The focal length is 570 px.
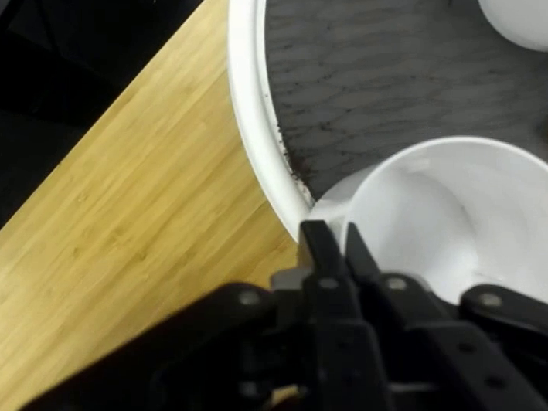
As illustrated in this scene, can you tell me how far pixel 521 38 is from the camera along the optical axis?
238mm

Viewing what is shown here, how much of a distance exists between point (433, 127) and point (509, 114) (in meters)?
0.030

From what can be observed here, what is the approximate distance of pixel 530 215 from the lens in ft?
0.614

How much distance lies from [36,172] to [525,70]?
1112mm

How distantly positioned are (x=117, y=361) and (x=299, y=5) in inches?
7.66

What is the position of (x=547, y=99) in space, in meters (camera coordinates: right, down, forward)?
(0.112, -0.044, 0.241)

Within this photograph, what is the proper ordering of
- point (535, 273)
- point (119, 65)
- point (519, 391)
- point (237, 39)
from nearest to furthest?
point (519, 391), point (535, 273), point (237, 39), point (119, 65)

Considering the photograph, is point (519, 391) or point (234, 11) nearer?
point (519, 391)

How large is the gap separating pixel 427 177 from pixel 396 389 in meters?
0.118

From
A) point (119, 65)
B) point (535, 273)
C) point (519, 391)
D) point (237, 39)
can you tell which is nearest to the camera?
point (519, 391)

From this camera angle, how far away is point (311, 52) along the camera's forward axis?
250 mm

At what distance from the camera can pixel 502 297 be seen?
0.407 feet

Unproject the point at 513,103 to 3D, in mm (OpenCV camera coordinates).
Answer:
(99, -43, 243)

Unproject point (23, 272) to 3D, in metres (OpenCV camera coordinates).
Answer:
(-0.203, 0.054, 0.447)

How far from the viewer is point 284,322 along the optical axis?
4.86 inches

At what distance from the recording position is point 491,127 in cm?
24.4

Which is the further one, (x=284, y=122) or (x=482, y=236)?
(x=284, y=122)

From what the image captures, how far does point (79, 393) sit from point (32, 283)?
0.394 meters

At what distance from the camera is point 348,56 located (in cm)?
25.1

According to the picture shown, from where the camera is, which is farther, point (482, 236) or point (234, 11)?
point (234, 11)

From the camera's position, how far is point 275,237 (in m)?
0.428

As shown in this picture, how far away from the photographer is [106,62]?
113.2 cm

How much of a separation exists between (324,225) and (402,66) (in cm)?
11.6
